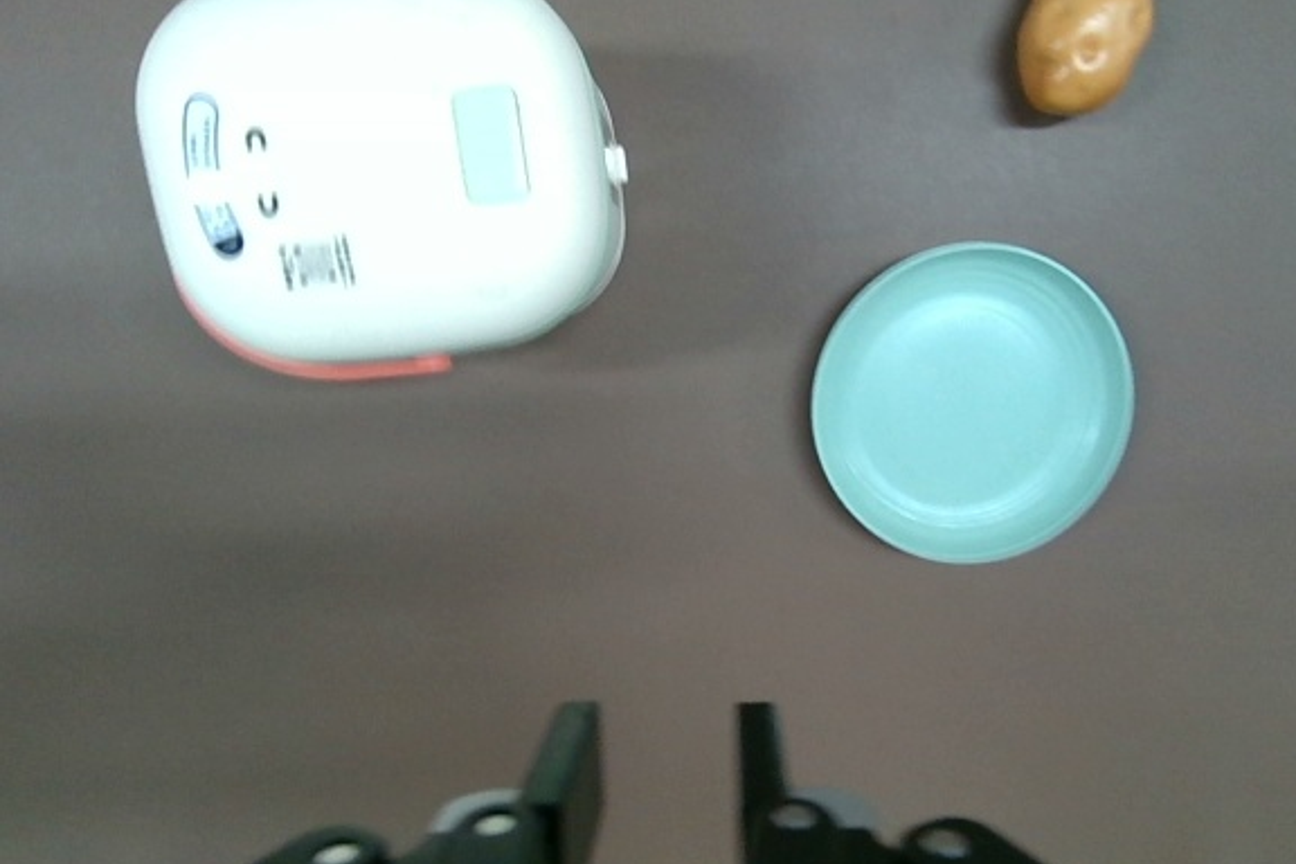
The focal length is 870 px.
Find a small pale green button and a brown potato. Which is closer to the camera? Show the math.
Small pale green button: at (487, 111), depth ≈ 34.4 cm
Brown potato: at (1087, 23), depth ≈ 46.2 cm
Compare the depths: 34.4 < 46.2
Closer: small pale green button
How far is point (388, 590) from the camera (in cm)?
56.9
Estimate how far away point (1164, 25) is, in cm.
51.4
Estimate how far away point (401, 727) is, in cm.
58.7
